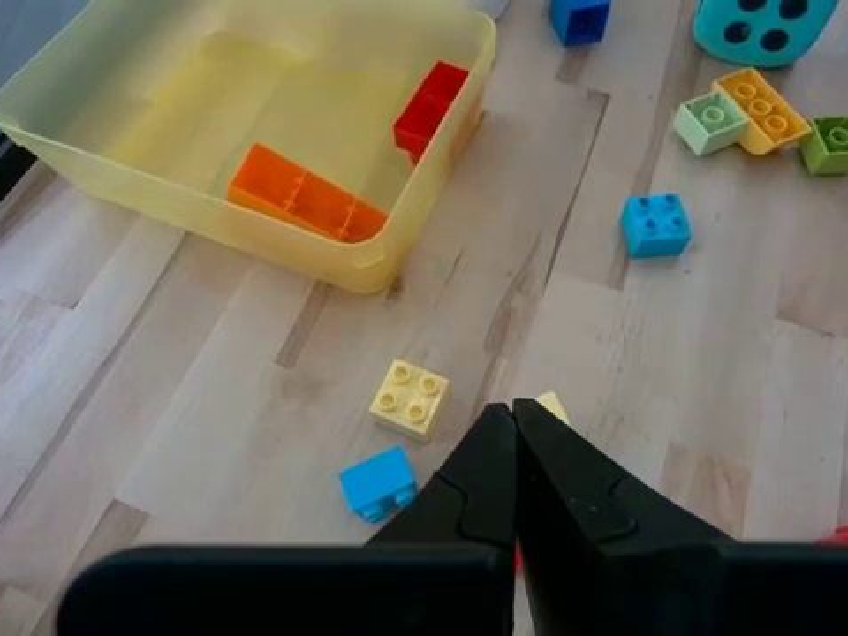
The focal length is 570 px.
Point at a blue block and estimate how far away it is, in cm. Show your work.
Pixel: (377, 483)
Opposite edges: (349, 501), (410, 473)
Size in pixels = √((410 − 349)² + (501 − 473)²) = 67 px
Actual size ≈ 3.0 cm
Depth = focal length × actual size ÷ size in pixels = 570 × 3.0 ÷ 67 = 25.5 cm
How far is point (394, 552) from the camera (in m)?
0.035
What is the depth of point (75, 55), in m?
0.365
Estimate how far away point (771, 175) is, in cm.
37.7
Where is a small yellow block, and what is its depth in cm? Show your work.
Pixel: (408, 400)
Opposite edges: (396, 430), (421, 368)
Size in pixels = √((421 − 396)² + (430 − 368)²) = 67 px
Actual size ≈ 3.4 cm
Depth = focal length × actual size ÷ size in pixels = 570 × 3.4 ÷ 67 = 28.9 cm
